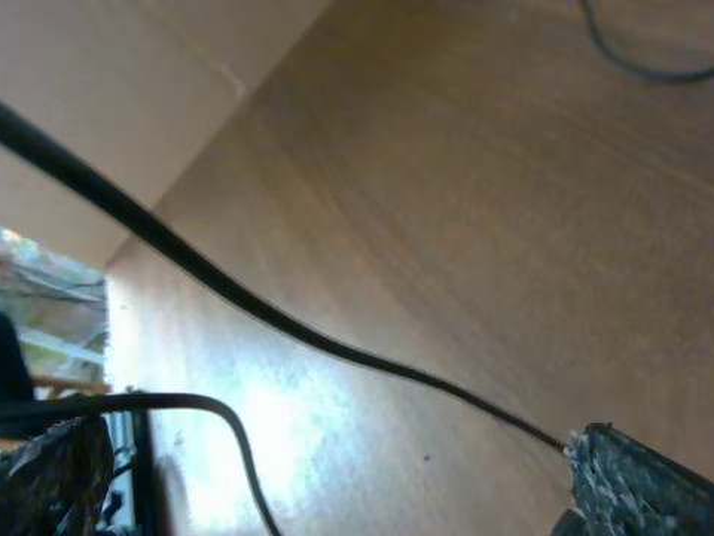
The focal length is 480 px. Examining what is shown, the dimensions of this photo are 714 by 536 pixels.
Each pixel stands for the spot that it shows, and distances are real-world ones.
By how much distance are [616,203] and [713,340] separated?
0.347 ft

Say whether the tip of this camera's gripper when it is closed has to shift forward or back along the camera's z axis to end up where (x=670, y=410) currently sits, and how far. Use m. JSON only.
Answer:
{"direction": "forward", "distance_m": 0.158}

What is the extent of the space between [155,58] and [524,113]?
558mm

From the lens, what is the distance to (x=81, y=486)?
0.083 m

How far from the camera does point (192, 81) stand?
741mm

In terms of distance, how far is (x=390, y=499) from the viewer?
1.059 feet

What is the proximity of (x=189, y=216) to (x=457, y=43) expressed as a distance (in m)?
0.440

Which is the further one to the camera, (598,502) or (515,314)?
(515,314)

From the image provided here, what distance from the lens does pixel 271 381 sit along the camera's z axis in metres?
0.445

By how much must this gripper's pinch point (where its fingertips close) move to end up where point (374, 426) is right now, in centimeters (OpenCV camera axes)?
(1.4, 8.2, 26.2)

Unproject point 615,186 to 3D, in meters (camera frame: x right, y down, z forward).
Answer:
(0.174, -0.055, 0.327)

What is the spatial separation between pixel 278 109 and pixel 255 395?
42.6 centimetres

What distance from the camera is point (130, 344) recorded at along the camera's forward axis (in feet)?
2.120

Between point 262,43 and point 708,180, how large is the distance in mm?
658

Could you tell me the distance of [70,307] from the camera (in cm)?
220.8

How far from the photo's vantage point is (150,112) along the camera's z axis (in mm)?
740

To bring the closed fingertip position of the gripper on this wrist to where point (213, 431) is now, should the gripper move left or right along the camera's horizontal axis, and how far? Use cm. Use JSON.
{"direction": "left", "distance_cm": 13.7}

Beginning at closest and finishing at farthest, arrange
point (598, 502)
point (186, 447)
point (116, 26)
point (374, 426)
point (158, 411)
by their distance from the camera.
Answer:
1. point (598, 502)
2. point (374, 426)
3. point (186, 447)
4. point (158, 411)
5. point (116, 26)

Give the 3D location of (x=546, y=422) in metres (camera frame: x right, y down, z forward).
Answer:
(0.112, 0.091, 0.286)

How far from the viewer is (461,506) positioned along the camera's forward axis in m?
0.293

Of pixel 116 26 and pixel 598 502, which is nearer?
pixel 598 502

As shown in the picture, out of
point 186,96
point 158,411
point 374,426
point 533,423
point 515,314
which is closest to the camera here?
point 533,423

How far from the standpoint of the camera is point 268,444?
412 millimetres

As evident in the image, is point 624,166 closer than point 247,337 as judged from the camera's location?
Yes

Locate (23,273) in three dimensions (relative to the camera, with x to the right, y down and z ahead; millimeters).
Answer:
(-1476, 23, 2091)

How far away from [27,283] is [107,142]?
5.761 feet

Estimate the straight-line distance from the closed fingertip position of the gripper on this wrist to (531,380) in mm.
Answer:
238
